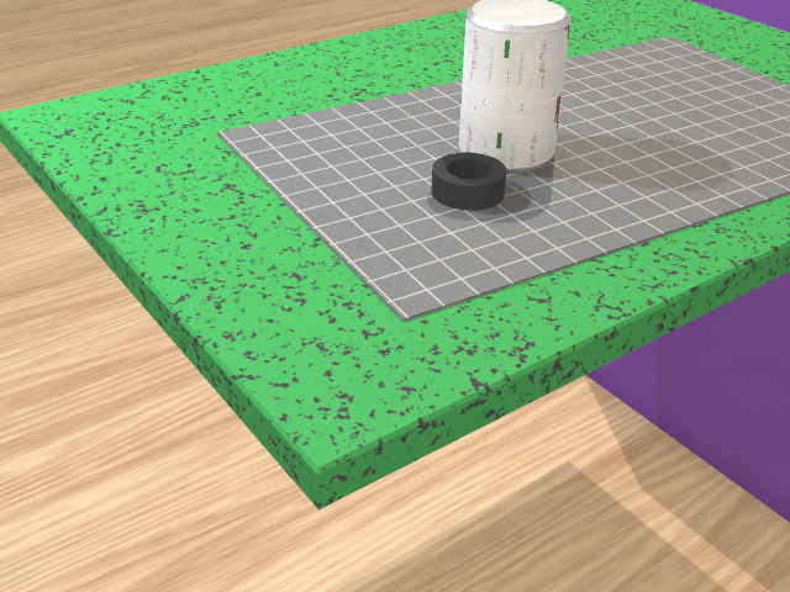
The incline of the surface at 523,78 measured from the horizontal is 90 deg.
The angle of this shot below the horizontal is 34 deg.
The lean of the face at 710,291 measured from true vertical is 1 deg.
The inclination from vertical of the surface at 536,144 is 0 deg.
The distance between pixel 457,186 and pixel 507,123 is 7 cm.
